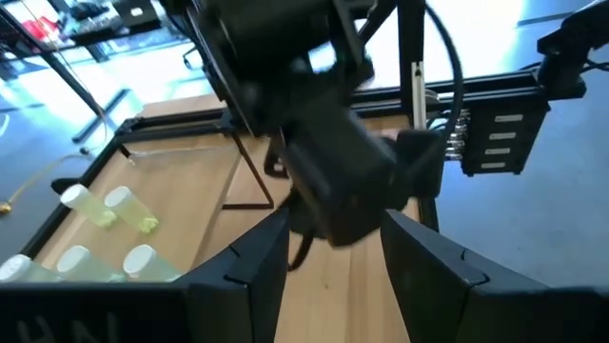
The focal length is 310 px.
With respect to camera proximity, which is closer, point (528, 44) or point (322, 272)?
point (322, 272)

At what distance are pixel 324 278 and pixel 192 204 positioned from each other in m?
0.202

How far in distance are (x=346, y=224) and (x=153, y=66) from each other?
394.1cm

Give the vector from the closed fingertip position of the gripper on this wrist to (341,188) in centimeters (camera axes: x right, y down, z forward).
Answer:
(0.7, -1.2, 4.5)

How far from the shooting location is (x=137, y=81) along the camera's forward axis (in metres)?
3.274

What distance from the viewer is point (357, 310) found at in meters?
0.389

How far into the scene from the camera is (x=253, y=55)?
16.4 cm

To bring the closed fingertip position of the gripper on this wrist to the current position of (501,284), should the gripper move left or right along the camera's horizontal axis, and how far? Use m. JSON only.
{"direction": "right", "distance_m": 0.027}

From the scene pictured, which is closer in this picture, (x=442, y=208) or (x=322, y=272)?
(x=322, y=272)

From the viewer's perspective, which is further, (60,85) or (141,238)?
(60,85)

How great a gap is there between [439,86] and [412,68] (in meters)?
0.115

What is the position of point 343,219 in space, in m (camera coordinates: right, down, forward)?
(0.019, 0.024, 0.166)

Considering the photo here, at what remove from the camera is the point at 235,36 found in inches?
6.04

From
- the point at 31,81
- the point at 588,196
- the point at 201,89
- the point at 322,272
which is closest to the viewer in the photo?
the point at 322,272

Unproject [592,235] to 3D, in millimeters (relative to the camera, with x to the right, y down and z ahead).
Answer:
(1070, 230, 1144)

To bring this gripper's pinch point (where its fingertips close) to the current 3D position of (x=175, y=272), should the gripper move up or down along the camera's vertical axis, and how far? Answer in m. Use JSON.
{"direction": "down", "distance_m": 0.077}

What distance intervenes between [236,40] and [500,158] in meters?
0.646

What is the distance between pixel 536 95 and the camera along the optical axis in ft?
1.724

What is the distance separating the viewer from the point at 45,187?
2333 mm

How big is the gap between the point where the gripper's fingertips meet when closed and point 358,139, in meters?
0.065

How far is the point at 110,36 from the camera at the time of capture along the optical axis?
73.36 inches

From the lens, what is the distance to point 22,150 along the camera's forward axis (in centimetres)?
282.7

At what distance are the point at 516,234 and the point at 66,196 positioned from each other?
1.418 m

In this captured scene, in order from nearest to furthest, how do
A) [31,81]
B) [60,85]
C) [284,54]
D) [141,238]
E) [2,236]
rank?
[284,54]
[141,238]
[2,236]
[60,85]
[31,81]

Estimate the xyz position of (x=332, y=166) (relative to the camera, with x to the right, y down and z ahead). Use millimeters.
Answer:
(13, -4, 158)

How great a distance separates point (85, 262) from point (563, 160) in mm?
1758

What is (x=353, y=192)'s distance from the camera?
0.158 m
